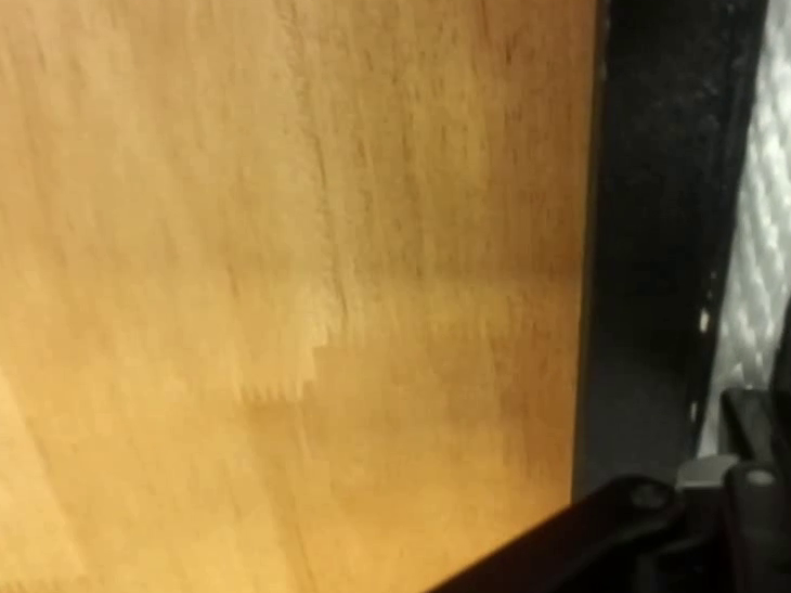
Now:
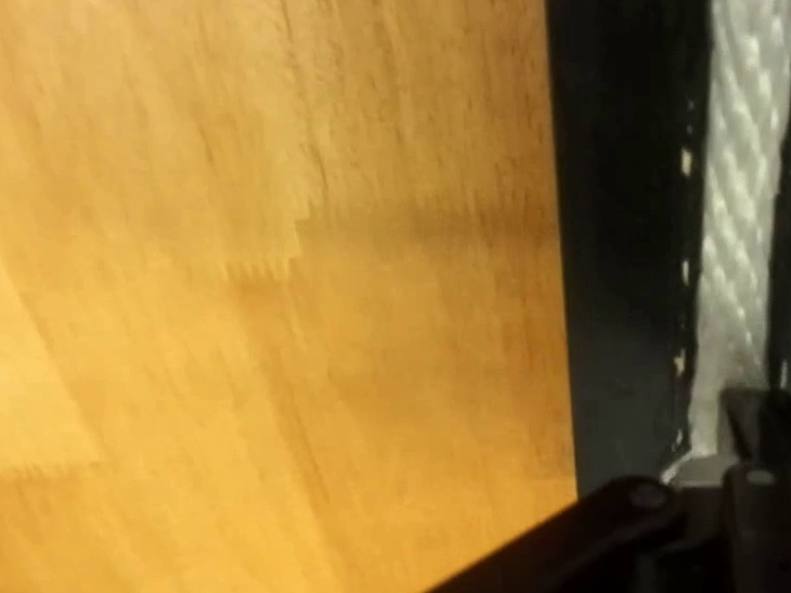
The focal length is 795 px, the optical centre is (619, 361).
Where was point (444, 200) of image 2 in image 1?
[458, 328]
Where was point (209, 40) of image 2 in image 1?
[245, 187]
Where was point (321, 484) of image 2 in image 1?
[314, 590]
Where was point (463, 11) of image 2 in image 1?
[488, 166]
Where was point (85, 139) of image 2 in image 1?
[110, 273]
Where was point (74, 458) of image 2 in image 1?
[60, 573]
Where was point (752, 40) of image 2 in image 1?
[770, 229]
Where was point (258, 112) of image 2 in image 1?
[286, 250]
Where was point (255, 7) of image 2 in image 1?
[293, 159]
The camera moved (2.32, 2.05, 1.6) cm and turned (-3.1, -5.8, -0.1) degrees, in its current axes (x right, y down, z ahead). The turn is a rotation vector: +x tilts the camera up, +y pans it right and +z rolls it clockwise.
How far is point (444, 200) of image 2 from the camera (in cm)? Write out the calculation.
In image 1: (458, 328)
Lens distortion: small
Without the rotation = (458, 328) rotated by (3.1, 5.8, 0.1) degrees = (540, 285)
Shift in x = 540 - 444 = 96 px
Pixels from centre = 540 - 619 = -79 px
Depth = (focal length · move right - pixels from centre · move ahead) / shift = (795 · 2.32 - (-79) · 1.6) / 96 = (1844.4 - (-126.4)) / 96 = 1970.8 / 96 = 20.5 cm
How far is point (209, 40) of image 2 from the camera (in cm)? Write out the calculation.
In image 1: (245, 187)
Lens distortion: small
Without the rotation = (245, 187) rotated by (3.1, 5.8, 0.1) degrees = (335, 149)
Shift in x = 335 - 209 = 126 px
Pixels from centre = 335 - 619 = -284 px
Depth = (focal length · move right - pixels from centre · move ahead) / shift = (795 · 2.32 - (-284) · 1.6) / 126 = (1844.4 - (-454.4)) / 126 = 2298.8 / 126 = 18.2 cm
